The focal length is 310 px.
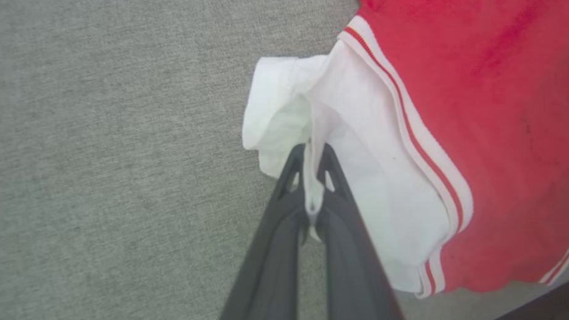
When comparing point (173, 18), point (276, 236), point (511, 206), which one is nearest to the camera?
point (276, 236)

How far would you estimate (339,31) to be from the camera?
163 mm

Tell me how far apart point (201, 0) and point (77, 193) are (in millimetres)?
115

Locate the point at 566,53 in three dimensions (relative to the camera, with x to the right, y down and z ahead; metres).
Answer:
(0.171, -0.064, 0.154)

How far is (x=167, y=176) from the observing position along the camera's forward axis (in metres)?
0.155

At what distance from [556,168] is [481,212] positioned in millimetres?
58

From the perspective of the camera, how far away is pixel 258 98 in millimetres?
149

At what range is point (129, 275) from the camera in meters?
0.152

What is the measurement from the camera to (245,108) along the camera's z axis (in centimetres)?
15.8

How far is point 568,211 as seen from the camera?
0.156 m

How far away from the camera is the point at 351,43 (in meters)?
0.145

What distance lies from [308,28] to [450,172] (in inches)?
4.21

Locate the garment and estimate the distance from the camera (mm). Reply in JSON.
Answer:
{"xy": [518, 102], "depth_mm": 148}

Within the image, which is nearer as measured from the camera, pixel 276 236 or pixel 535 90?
pixel 276 236

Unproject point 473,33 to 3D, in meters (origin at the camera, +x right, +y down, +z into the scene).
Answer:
(0.107, -0.072, 0.153)

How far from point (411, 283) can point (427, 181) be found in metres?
0.055

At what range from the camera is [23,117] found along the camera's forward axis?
15.6 centimetres
